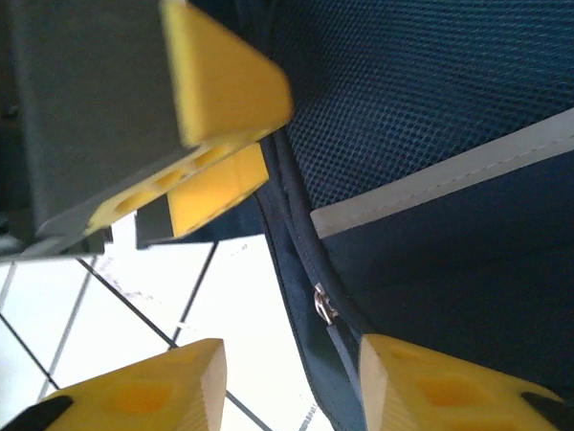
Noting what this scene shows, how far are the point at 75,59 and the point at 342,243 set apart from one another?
0.10 meters

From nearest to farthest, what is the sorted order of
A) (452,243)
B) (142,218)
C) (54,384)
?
(452,243), (142,218), (54,384)

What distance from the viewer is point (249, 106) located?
0.308ft

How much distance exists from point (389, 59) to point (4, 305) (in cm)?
39.4

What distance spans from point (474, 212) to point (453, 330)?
3.8 cm

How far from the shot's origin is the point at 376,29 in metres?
0.13

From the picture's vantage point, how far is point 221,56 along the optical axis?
8.9 cm

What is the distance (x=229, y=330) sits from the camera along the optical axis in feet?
0.74

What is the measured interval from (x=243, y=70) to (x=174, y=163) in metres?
0.03

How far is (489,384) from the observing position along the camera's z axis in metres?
0.07

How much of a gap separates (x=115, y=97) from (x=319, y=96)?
0.261 ft

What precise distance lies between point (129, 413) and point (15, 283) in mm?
359

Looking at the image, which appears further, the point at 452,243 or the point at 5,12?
the point at 452,243

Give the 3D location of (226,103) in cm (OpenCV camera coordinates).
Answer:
(-1.4, -2.6, 8.8)

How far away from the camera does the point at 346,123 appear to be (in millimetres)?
134

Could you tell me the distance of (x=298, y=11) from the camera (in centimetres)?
14.9

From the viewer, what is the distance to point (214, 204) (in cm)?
18.0

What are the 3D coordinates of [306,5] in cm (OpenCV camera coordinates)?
(0.8, -8.2, 14.7)

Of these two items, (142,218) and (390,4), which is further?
(142,218)

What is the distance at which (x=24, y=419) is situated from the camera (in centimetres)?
5.8

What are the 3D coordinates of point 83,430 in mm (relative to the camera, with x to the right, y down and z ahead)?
(-31, 33, 57)

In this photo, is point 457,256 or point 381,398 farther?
point 457,256

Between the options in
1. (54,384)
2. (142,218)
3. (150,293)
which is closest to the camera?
(142,218)
